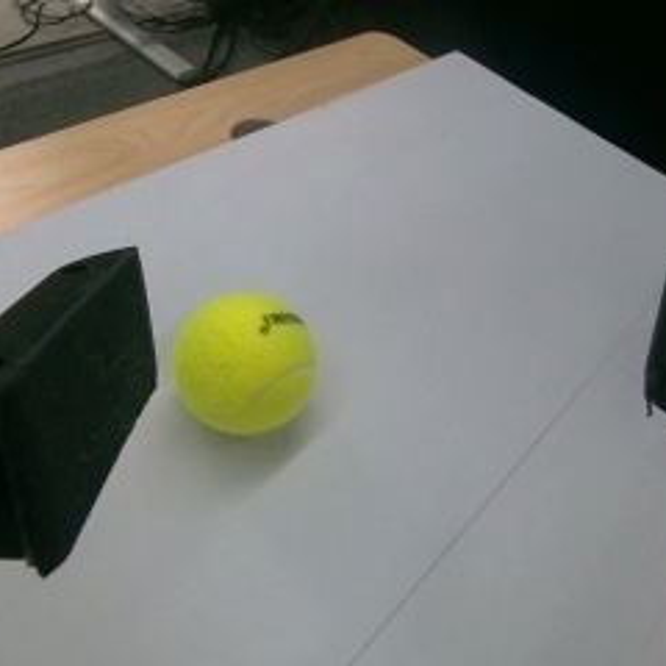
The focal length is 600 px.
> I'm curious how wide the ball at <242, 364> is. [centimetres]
6.2
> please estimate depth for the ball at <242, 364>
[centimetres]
25.2
